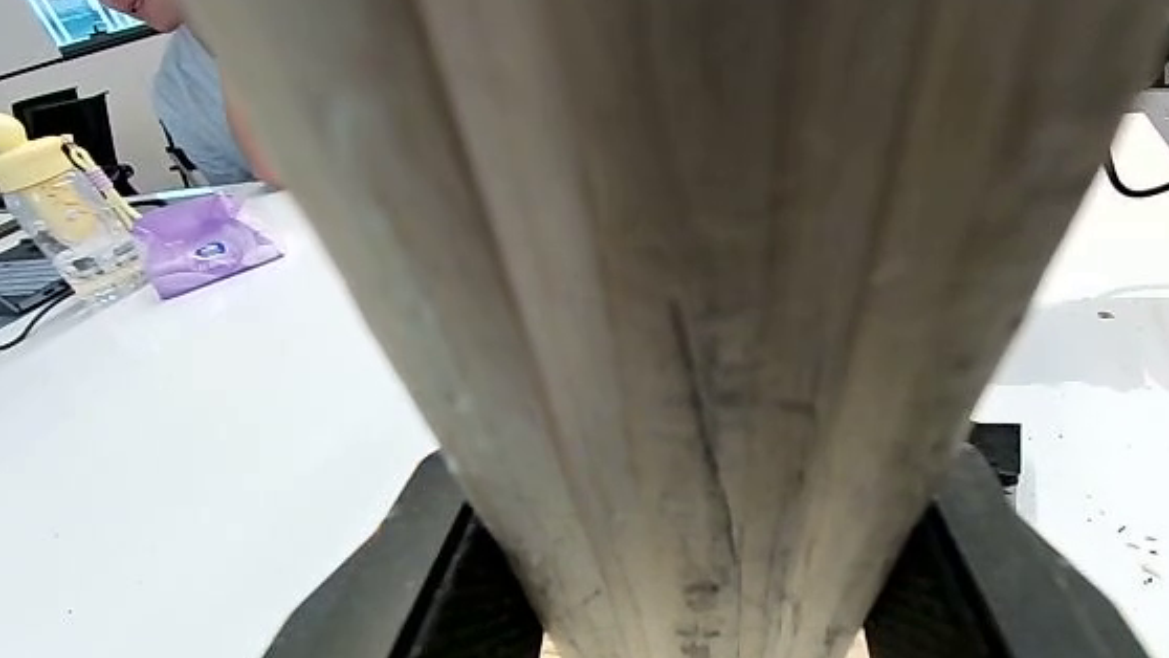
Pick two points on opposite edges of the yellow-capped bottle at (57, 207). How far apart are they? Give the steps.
Actual span ≈ 8.6 cm
Opposite edges: (28, 231), (101, 172)
Span in pixels = √((101 - 28)² + (231 - 172)²) = 94 px
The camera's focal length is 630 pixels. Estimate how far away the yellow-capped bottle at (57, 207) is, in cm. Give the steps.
Distance = focal length · actual span / span in pixels = 630 · 8.6 / 94 = 57.6 cm
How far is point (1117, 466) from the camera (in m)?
0.263
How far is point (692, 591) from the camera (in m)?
0.065
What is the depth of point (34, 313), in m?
0.666
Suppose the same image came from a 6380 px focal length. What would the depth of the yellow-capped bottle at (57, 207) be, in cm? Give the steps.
Distance = focal length · actual span / span in pixels = 6380 · 8.6 / 94 = 583.7 cm
